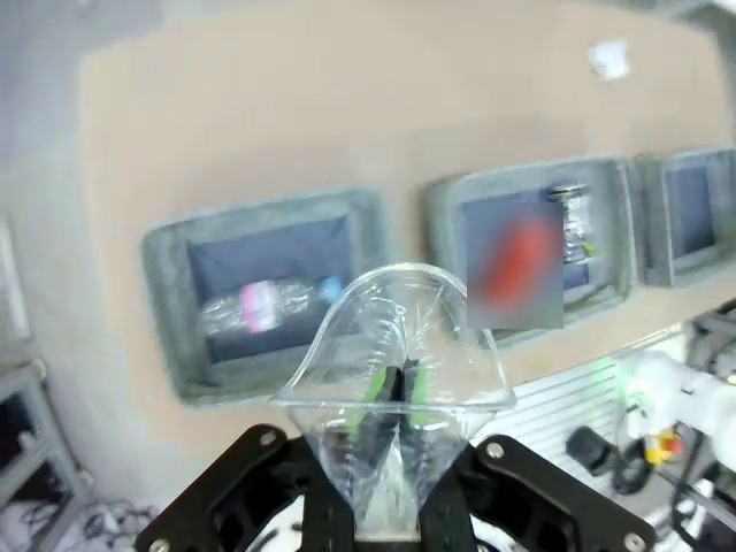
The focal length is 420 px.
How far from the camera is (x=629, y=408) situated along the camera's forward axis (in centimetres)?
79.9

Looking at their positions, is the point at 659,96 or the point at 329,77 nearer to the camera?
the point at 329,77

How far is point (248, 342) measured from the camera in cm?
52.8

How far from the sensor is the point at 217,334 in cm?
51.7

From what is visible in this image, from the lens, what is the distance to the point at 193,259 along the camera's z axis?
49.8cm

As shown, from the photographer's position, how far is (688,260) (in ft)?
2.034

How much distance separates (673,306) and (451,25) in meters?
0.625

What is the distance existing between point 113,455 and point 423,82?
1.721m

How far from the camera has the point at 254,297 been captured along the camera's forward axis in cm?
47.2

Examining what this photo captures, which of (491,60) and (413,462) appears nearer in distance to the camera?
(413,462)

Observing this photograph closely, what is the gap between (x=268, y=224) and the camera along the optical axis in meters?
0.504

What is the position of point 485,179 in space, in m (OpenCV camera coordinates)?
(0.152, -0.135, 0.529)

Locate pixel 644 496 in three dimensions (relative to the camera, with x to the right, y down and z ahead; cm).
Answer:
(75.9, 59.6, 86.9)

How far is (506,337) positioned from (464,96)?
1.084 ft

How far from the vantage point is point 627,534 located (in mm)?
66

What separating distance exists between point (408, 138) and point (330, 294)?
0.744 ft

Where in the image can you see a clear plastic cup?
(391, 334)

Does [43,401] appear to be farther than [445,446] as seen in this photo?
Yes
